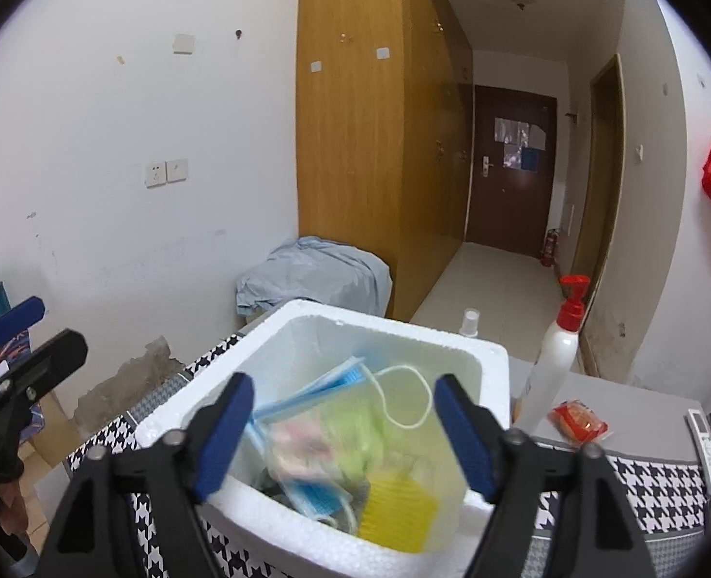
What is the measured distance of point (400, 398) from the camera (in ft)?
0.719

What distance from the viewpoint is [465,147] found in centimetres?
270.3

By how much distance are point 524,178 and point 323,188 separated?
109.80 inches

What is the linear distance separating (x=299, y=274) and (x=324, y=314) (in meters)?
1.084

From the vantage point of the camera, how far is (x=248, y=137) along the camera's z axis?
113.7 cm

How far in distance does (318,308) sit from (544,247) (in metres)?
3.680

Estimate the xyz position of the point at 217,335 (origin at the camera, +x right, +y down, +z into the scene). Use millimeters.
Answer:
(-641, 213, 1263)

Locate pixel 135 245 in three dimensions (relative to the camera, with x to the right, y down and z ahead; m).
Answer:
(-0.764, -0.160, 0.820)

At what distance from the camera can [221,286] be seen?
4.045ft

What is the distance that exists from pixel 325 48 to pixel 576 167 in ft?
8.701

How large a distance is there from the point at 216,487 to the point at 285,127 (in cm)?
156.5

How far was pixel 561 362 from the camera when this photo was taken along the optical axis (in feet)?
0.762

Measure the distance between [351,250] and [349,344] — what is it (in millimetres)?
1253

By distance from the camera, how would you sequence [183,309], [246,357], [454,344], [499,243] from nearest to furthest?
[246,357]
[454,344]
[183,309]
[499,243]

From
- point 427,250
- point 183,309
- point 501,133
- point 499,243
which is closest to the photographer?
point 183,309

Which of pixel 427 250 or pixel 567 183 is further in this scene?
pixel 567 183

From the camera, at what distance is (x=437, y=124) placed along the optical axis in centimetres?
160.7

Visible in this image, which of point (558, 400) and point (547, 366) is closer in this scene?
point (547, 366)

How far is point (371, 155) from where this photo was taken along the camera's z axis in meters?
1.275

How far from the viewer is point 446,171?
206.8 centimetres

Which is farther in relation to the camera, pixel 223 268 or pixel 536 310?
pixel 536 310

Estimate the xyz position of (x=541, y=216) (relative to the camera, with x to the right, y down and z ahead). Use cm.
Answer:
(227.3, -89.4, 304.2)

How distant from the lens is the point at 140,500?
186 mm
